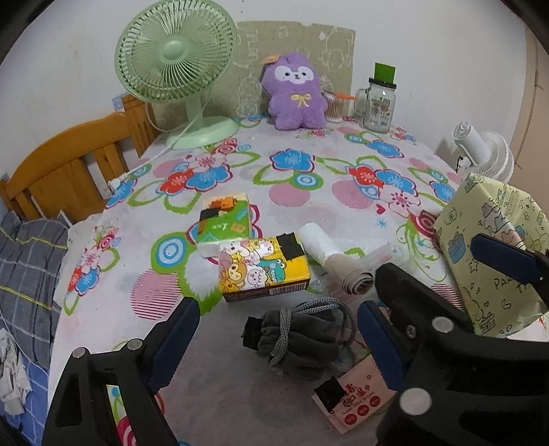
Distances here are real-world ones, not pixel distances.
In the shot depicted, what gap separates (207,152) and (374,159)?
1.027 ft

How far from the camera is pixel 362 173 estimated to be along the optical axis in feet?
1.065

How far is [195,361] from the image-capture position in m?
0.137

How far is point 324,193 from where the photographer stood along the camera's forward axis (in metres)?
0.286

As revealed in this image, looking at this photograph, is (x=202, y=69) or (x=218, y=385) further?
(x=202, y=69)

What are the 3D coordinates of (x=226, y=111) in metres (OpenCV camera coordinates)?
(-0.130, -0.309, 0.540)

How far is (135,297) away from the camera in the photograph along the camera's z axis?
175 mm

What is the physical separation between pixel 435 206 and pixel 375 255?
16.4 cm

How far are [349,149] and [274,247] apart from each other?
11.65 inches

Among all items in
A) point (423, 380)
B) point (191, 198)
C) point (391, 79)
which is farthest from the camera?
point (391, 79)

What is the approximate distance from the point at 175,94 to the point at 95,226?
0.256m

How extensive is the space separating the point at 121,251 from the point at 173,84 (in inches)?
11.03

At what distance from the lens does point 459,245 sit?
17.1cm

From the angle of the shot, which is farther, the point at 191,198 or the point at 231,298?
the point at 191,198

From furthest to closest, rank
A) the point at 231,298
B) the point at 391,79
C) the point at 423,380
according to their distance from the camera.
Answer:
1. the point at 391,79
2. the point at 231,298
3. the point at 423,380

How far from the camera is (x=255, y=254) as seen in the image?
187mm

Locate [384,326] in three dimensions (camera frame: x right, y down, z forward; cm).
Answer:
(4.5, 4.1, 7.4)

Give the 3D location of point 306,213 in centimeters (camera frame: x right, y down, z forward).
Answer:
(3.7, -1.2, 25.7)

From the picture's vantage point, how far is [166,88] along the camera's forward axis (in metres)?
0.290

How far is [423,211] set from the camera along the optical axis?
26.1 cm

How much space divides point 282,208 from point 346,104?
399mm

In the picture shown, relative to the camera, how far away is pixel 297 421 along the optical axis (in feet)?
0.342

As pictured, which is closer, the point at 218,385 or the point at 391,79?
the point at 218,385
